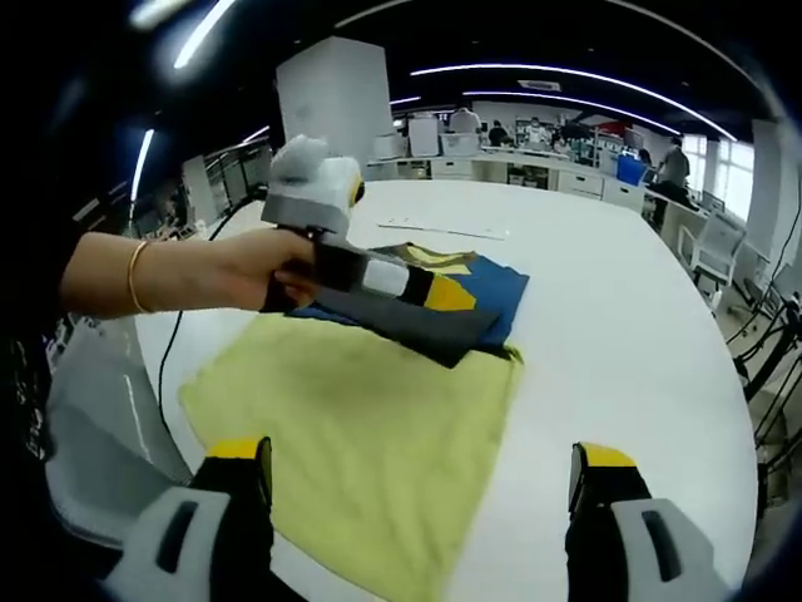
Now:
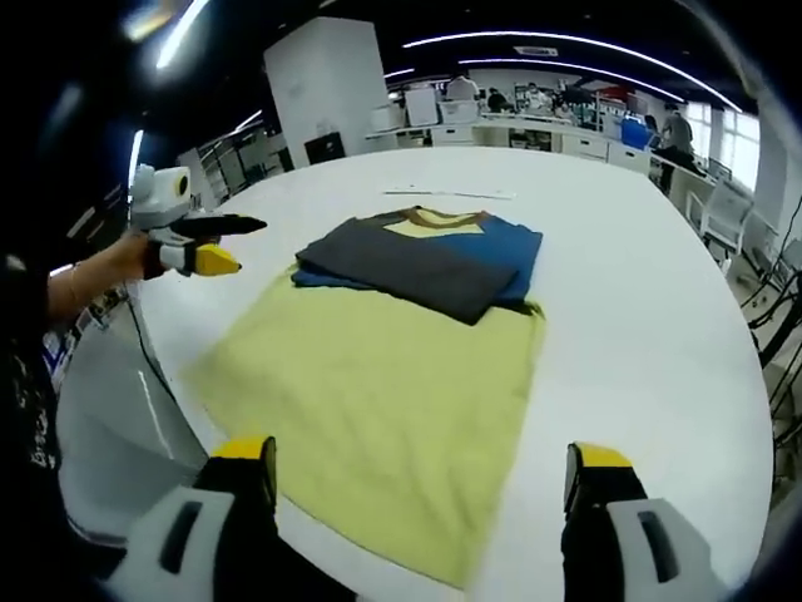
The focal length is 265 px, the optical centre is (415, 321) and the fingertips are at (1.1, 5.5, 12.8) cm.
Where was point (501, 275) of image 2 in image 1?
[484, 318]
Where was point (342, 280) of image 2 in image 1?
[330, 313]
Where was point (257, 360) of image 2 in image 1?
[244, 384]
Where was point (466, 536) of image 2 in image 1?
[432, 567]
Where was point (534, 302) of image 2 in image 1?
[513, 347]
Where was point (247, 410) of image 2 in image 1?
[231, 431]
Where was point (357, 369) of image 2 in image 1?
[338, 403]
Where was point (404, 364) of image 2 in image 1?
[382, 402]
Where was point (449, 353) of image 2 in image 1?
[426, 394]
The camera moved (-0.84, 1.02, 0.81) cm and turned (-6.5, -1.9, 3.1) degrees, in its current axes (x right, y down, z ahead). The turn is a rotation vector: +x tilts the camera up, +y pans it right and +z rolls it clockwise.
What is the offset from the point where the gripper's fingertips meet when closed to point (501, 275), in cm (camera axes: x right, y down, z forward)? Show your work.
In image 1: (484, 318)
Lens distortion: small
Without the rotation = (484, 318) rotated by (6.5, 1.9, -3.1) degrees = (493, 284)
Disparity in y = 284 - 275 = 9 px, too small to triangulate
Depth ≈ 26.9 cm
Right of the camera ≈ 9.3 cm
Down from the camera ≈ -4.9 cm
From the fingertips = (right, down, depth) - fingertips = (9.3, -4.9, 26.9) - (1.1, 5.5, 12.8) = (8.2, -10.4, 14.1) cm
Would closing now pinch that exact spot? no
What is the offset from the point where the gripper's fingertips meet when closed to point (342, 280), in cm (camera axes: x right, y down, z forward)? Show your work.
In image 1: (330, 313)
Lens distortion: small
Without the rotation = (330, 313) rotated by (6.5, 1.9, -3.1) degrees = (338, 287)
Disparity in y = 287 - 280 = 7 px, too small to triangulate
Depth ≈ 32.1 cm
Right of the camera ≈ -9.1 cm
Down from the camera ≈ -5.1 cm
From the fingertips = (right, down, depth) - fingertips = (-9.1, -5.1, 32.1) - (1.1, 5.5, 12.8) = (-10.2, -10.6, 19.3) cm
Would closing now pinch that exact spot? no
